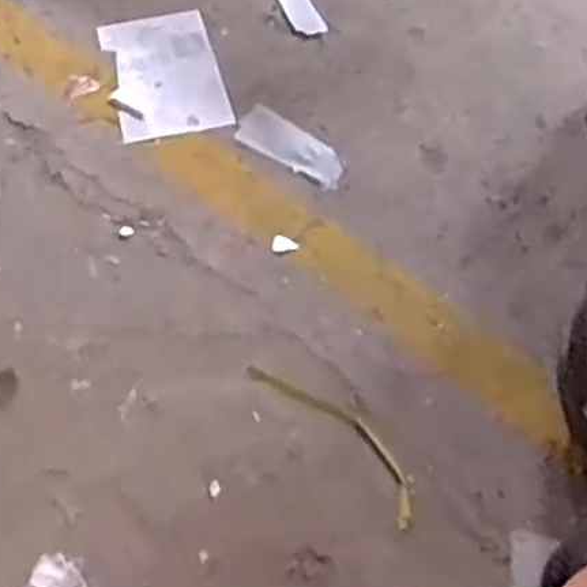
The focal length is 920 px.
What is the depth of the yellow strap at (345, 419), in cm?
139.9
